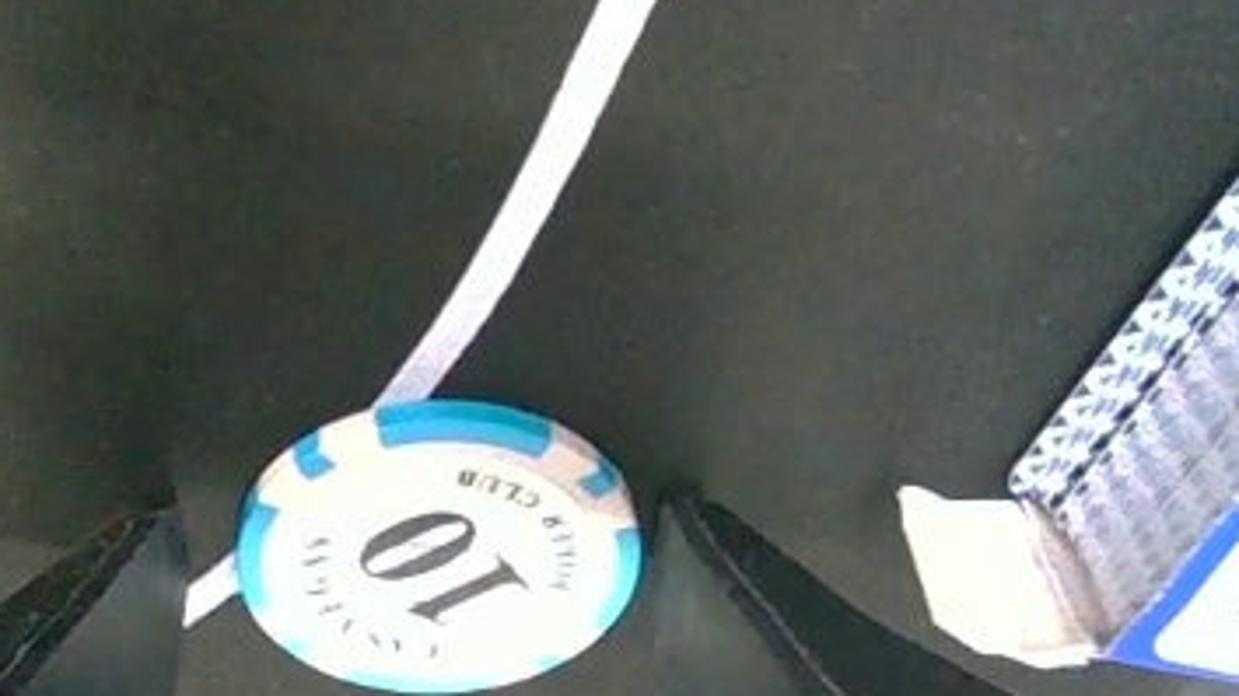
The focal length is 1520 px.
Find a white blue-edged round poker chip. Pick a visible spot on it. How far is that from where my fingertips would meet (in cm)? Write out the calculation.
Where the fingertips would meet: pixel (413, 528), depth ≈ 14.9 cm
White blue-edged round poker chip: pixel (435, 547), depth ≈ 14.7 cm
Ahead = object depth - fingertip depth = 14.7 - 14.9 = -0.2 cm
Right of the fingertips ≈ 0.2 cm
Down from the fingertips ≈ 0.2 cm
Straight-line distance = √(ahead² + right² + down²) = √((-0.2)² + 0.2² + 0.2²) = 0.3 cm
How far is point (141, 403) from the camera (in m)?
0.140
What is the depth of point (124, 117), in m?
0.121
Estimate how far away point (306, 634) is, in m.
0.154
